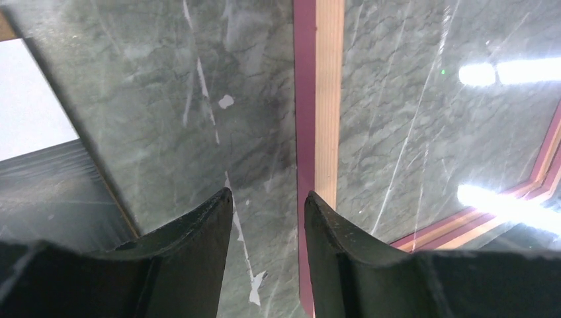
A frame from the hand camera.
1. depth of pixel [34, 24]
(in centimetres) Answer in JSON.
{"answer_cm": 9.9}
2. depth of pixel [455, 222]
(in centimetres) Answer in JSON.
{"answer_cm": 29.2}
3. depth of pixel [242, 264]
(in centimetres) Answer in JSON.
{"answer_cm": 18.6}
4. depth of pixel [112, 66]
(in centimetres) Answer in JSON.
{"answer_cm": 11.4}
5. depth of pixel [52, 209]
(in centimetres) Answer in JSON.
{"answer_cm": 12.3}
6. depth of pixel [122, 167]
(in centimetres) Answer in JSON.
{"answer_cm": 13.0}
